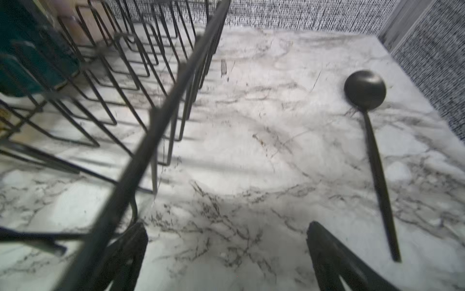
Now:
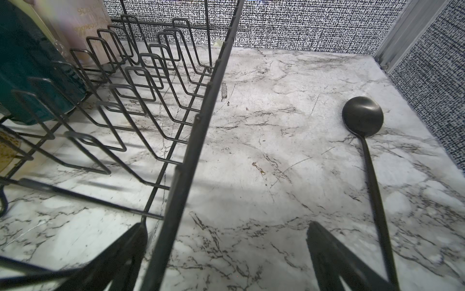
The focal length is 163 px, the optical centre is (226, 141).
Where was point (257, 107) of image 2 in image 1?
[258, 82]
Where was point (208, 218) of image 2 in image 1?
[208, 186]
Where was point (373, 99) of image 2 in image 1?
[375, 72]
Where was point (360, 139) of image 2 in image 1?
[362, 112]
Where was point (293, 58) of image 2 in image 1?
[295, 36]
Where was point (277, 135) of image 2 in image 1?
[278, 109]
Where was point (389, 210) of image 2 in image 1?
[390, 178]
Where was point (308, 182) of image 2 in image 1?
[309, 153]
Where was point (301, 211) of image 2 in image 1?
[302, 179]
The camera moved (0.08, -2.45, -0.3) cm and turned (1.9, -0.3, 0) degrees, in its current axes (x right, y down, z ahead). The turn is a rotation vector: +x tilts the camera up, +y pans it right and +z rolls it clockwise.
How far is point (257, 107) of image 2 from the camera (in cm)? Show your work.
In image 1: (258, 82)
Lens distortion: small, but non-square pixels can throw off triangulation
Estimated depth ≈ 24.9 cm
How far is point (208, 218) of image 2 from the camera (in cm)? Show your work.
In image 1: (208, 186)
Lens distortion: small
Without the rotation = (208, 186) rotated by (-1.9, 0.3, 0) degrees = (209, 192)
Parallax in y = 192 - 218 = -26 px
Pixels from centre = 192 - 141 = 51 px
Depth = (focal length × move down - pixels from centre × move ahead) / parallax = (163 × (-2.45) - 51 × (-0.3)) / (-26) = (-399.35 - (-15.3)) / (-26) = -384.05 / (-26) = 14.8 cm
